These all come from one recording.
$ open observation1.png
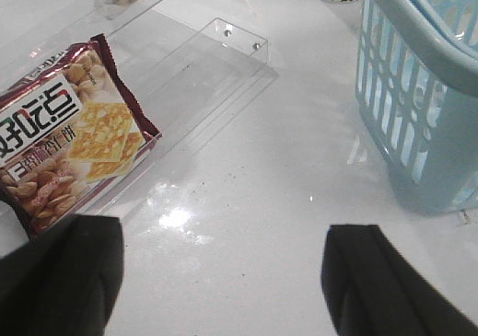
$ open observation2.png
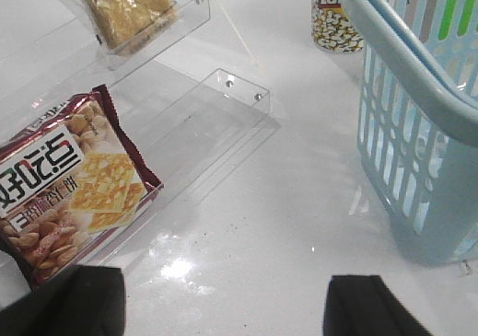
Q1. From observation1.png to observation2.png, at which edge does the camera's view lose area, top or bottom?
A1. bottom

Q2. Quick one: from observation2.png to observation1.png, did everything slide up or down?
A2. up

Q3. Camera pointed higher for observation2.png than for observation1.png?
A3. yes

